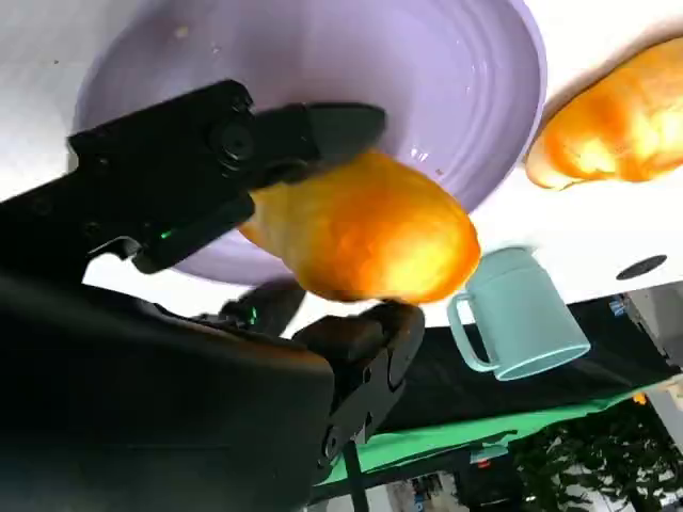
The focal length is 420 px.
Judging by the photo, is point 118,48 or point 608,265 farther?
point 608,265

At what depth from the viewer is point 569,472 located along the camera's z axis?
349.4 centimetres

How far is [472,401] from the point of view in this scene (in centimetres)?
79.3

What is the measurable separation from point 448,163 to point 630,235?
275 millimetres

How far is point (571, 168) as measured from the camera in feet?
0.745

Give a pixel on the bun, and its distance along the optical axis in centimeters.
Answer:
(613, 122), 20.5 centimeters

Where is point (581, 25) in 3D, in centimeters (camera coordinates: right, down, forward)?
(10.5, -10.3, 18.2)

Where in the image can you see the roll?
(368,229)

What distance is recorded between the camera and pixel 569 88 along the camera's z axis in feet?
0.697

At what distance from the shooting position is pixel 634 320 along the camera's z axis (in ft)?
2.971

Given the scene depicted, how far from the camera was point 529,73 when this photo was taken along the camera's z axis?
0.175 m

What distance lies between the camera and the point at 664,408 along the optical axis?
1.928 metres

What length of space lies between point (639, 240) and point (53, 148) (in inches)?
19.08

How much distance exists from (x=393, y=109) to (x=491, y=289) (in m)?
0.211

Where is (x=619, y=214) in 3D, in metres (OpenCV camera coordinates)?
(0.237, -0.038, 0.354)

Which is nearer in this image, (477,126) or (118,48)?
(118,48)

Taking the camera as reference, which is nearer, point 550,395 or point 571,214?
point 571,214

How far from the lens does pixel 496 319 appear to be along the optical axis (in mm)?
343

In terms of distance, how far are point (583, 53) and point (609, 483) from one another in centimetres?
431.6
